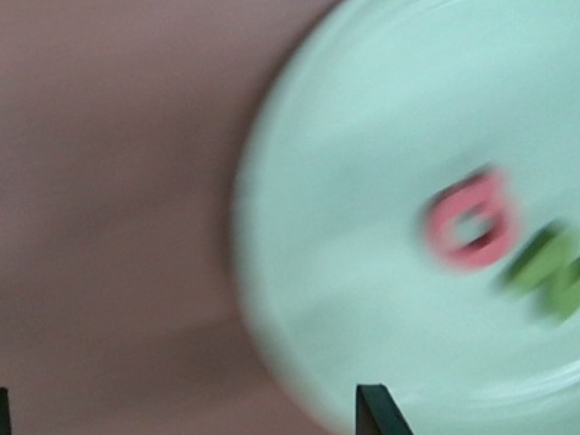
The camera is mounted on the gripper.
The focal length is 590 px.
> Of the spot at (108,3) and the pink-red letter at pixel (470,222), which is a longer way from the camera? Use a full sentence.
Of the spot at (108,3) and the pink-red letter at pixel (470,222), the more remote from the camera is the pink-red letter at pixel (470,222).
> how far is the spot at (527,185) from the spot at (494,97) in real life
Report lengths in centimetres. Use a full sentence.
The estimated distance from the spot at (527,185) to the spot at (494,97) is 3.6cm.
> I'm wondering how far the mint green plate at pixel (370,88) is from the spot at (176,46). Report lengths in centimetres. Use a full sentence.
The Euclidean distance from the spot at (176,46) to the mint green plate at pixel (370,88) measures 6.8cm.
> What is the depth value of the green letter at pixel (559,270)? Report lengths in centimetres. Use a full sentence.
From where the picture was taken, the green letter at pixel (559,270) is about 23.0cm away.
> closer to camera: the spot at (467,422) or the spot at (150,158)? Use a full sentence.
The nearer to the camera, of the spot at (467,422) and the spot at (150,158), is the spot at (150,158).
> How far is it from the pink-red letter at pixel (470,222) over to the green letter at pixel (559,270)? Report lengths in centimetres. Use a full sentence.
The 3D distance between the pink-red letter at pixel (470,222) and the green letter at pixel (559,270) comes to 3.9cm.
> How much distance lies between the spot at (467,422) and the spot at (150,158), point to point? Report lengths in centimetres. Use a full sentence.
As the crow flies, the spot at (467,422) to the spot at (150,158) is 16.0cm.
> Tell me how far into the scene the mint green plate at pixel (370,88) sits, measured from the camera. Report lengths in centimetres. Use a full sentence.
The depth at the mint green plate at pixel (370,88) is 20.4cm.
